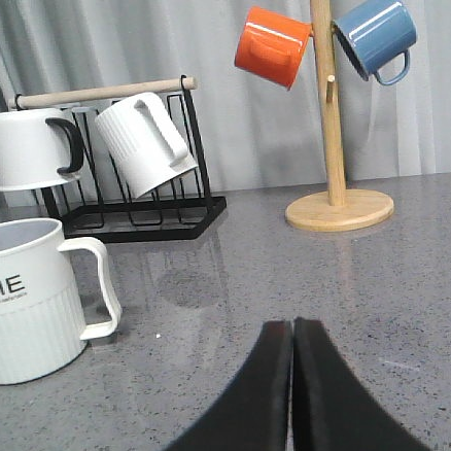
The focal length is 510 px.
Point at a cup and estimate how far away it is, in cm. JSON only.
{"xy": [27, 328], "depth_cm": 33.9}
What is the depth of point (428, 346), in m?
0.339
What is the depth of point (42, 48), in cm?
79.9
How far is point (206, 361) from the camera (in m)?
0.349
